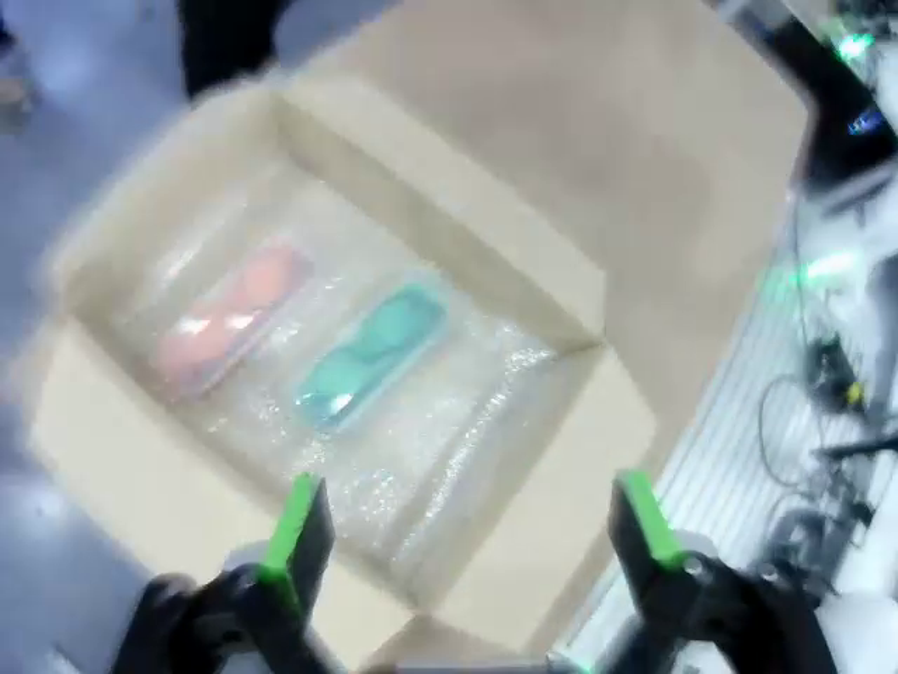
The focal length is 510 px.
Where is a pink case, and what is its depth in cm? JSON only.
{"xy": [233, 316], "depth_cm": 42.7}
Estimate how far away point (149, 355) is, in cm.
39.9
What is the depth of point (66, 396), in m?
0.315
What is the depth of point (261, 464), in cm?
41.0
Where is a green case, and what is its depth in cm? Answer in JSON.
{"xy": [373, 354], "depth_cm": 45.3}
